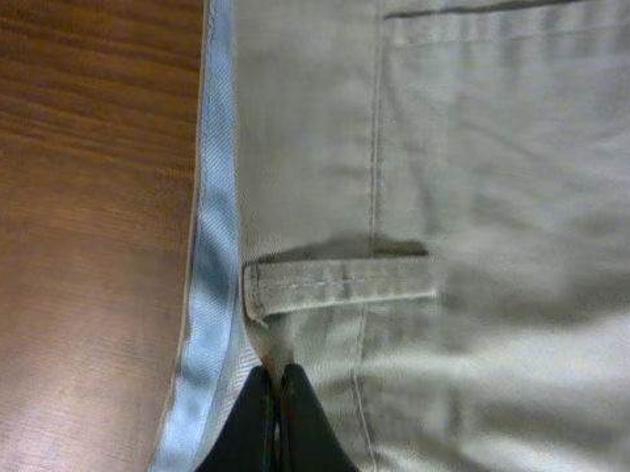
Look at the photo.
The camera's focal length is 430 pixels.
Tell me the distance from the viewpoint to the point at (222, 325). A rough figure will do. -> 14 cm
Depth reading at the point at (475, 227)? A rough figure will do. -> 14 cm
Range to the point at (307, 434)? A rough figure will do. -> 6 cm
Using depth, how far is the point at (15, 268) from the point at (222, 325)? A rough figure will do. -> 8 cm
